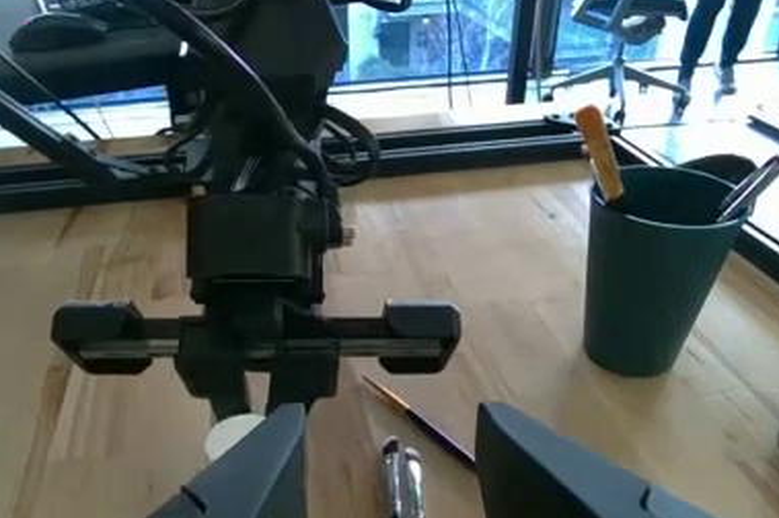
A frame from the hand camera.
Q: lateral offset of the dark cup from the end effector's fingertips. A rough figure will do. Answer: Right by 155 mm
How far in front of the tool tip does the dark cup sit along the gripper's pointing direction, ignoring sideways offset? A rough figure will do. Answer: ~240 mm
